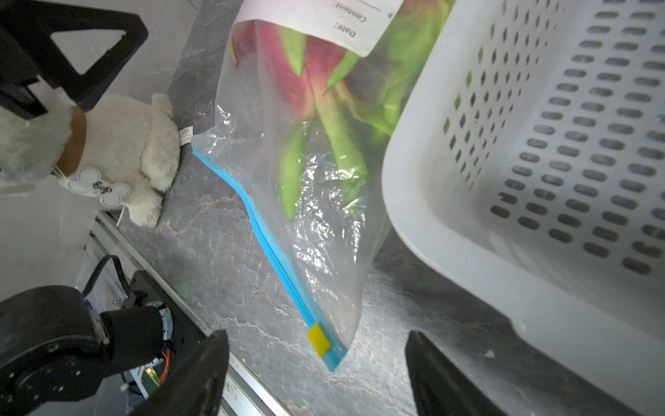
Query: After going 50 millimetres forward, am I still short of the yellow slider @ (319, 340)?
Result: no
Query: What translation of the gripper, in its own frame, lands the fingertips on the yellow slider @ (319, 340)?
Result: left 2 millimetres, down 30 millimetres and forward 22 millimetres
